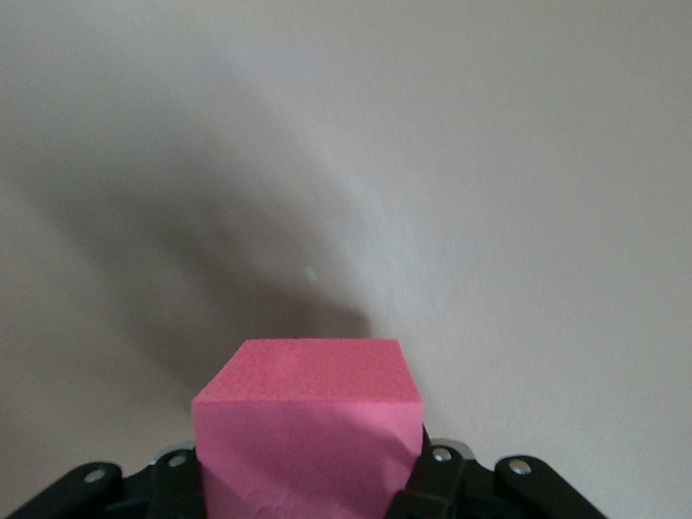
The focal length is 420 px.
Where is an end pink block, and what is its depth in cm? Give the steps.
Position in the image: (308, 424)
Endpoints: (195, 429), (421, 429)
Size in pixels = 421 - 195 = 226 px
Physical size ≈ 5.9 cm
Depth = focal length × physical size / size in pixels = 420 × 5.9 / 226 = 11.0 cm
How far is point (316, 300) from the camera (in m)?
0.19
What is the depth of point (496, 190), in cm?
19.3
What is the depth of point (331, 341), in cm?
15.6
